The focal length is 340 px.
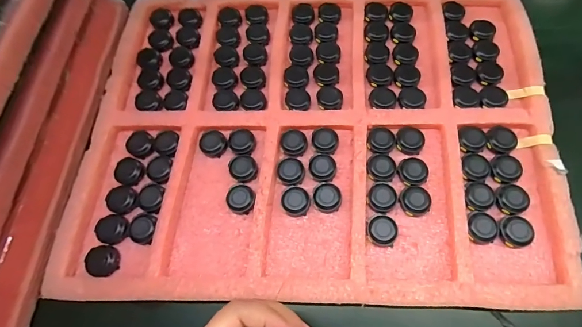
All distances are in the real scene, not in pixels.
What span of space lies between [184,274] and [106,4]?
0.34 meters

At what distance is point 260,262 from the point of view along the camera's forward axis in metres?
0.33

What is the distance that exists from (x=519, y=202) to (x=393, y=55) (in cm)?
21.0

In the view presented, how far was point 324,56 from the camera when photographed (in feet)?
1.34

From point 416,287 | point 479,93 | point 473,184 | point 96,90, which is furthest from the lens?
point 96,90

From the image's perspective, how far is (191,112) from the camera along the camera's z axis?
1.300 feet

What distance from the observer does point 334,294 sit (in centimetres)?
31.0

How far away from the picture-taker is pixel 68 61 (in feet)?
1.23

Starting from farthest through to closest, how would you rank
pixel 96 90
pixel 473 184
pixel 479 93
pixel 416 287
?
pixel 96 90
pixel 479 93
pixel 473 184
pixel 416 287

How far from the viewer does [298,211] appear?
347 mm

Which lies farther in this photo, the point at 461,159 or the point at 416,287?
the point at 461,159

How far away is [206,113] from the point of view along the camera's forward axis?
396 mm

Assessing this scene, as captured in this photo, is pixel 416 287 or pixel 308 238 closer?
pixel 416 287

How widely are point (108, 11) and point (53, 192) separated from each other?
227 millimetres

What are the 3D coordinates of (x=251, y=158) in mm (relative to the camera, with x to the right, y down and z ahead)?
(-42, -5, 378)

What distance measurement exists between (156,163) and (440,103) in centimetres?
31.8

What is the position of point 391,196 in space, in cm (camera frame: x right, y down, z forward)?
(10.1, 3.3, 33.7)

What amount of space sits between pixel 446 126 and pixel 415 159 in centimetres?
5.1

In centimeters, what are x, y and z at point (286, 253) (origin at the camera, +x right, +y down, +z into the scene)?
(-0.4, 8.9, 34.4)

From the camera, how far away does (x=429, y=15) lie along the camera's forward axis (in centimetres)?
40.9

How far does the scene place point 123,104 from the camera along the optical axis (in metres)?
0.41

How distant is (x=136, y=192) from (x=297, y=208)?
174mm
